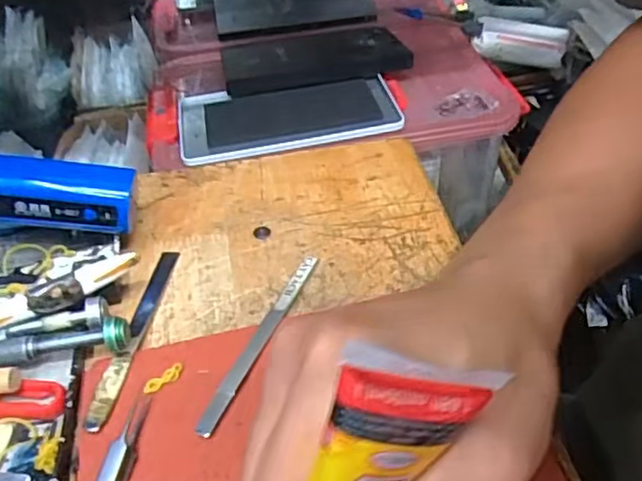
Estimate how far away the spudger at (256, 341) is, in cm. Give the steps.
Opposite edges: (310, 257), (198, 436)
Real size ≈ 11.1 cm
Apparent size = √((310 - 198)² + (436 - 257)²) = 211 px
Focal length ≈ 640 px
Distance from the camera = focal length × real size / apparent size = 640 × 11.1 / 211 = 33.7 cm
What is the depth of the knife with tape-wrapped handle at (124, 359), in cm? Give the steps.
Opposite edges: (170, 251), (89, 432)
Real size ≈ 10.7 cm
Apparent size = √((170 - 89)² + (432 - 251)²) = 198 px
Distance from the camera = focal length × real size / apparent size = 640 × 10.7 / 198 = 34.6 cm
